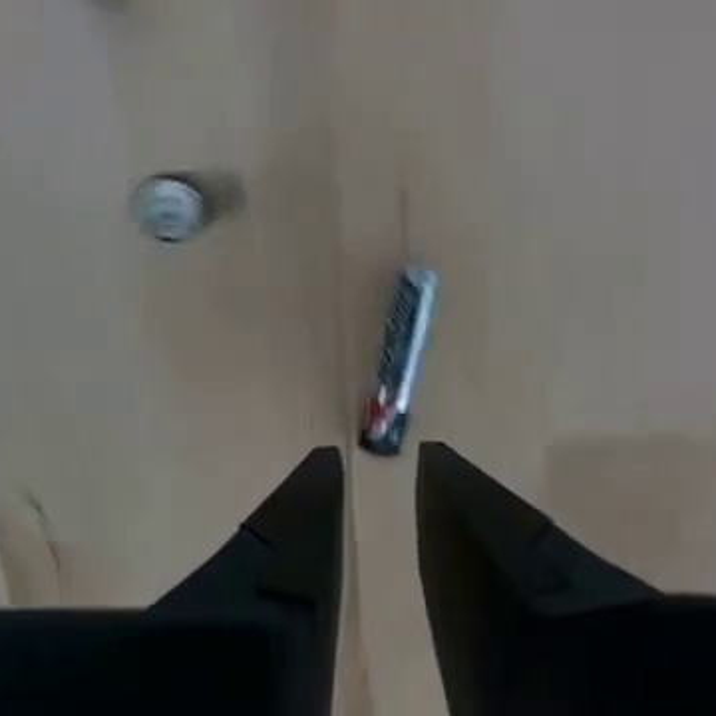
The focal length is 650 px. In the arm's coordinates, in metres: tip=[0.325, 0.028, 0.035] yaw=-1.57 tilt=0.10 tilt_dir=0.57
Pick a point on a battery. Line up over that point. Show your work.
Battery: at (410, 317)
Going straight down, the gripper lands at: (359, 397)
Error right in the image: about 0.011 m
Error up in the image: about 0.019 m
Image right, in the arm's axes = (cos(yaw), sin(yaw)) = (cos(-1.57), sin(-1.57)) = (0.001, -1.000)
Image up, in the arm's axes = (-sin(yaw), cos(yaw)) = (1.000, 0.001)
Move = error right * image right + error up * image up = 0.011 * (0.001, -1.000) + 0.019 * (1.000, 0.001) = (0.019, -0.011) m
Goal = tip + move = (0.325, 0.028) + (0.019, -0.011) = (0.344, 0.017) m
Distance to move = sqrt(0.019^2 + (-0.011)^2) = 0.022 m
Already lined up (within 0.02 m)? 0.022 >= 0.02, so no
